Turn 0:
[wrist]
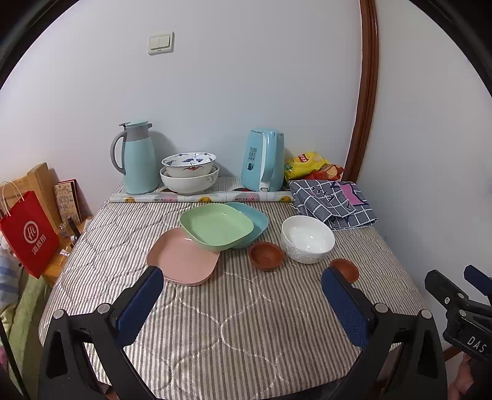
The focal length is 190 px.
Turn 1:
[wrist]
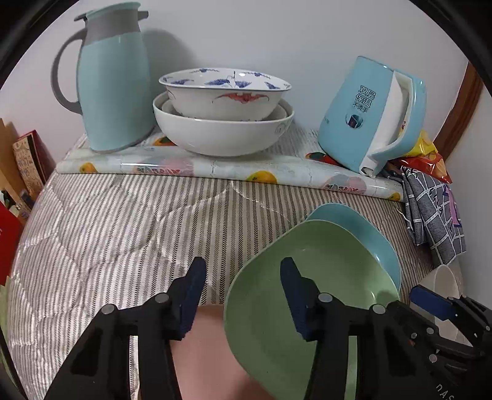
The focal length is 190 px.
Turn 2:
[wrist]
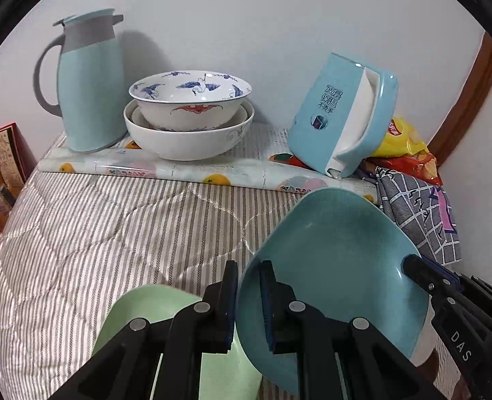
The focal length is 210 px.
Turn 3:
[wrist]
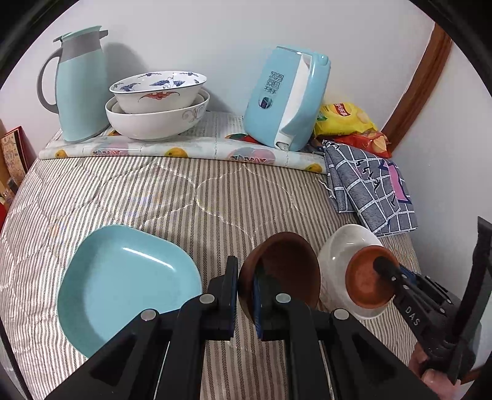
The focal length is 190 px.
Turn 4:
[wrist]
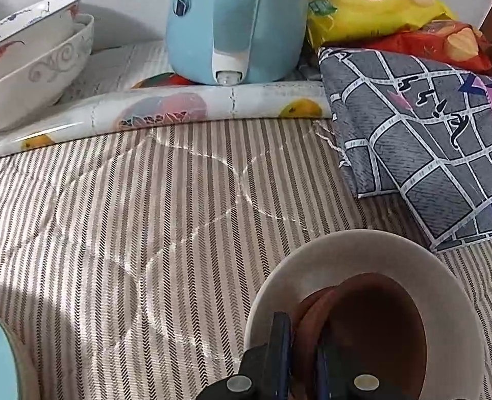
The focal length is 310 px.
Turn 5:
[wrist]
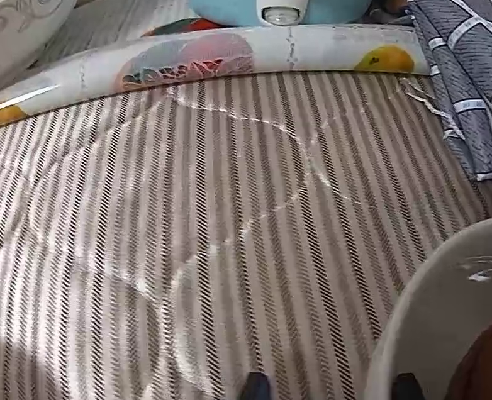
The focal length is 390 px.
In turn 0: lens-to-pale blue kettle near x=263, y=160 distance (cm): 55
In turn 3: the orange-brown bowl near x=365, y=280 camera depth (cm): 17
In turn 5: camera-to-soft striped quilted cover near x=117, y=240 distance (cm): 17
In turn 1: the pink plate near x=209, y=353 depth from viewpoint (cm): 12
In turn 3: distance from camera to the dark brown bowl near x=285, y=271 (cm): 13
